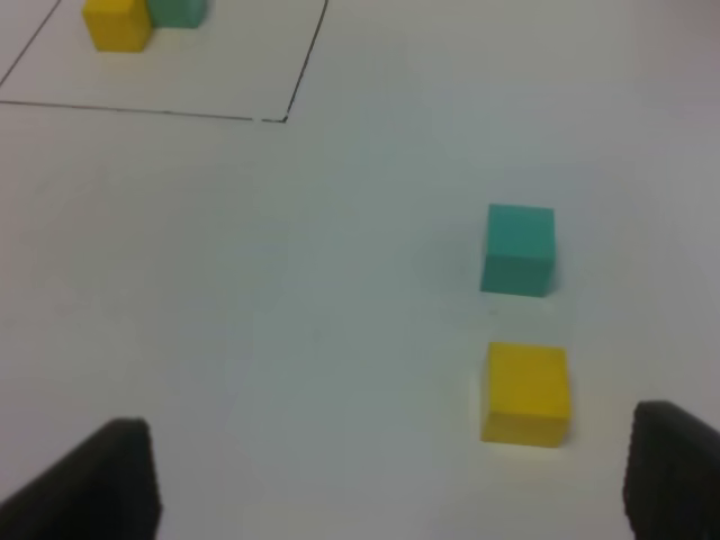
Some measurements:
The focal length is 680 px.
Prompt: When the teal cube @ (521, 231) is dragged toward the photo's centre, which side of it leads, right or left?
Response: left

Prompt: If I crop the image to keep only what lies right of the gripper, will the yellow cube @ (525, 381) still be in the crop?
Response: yes

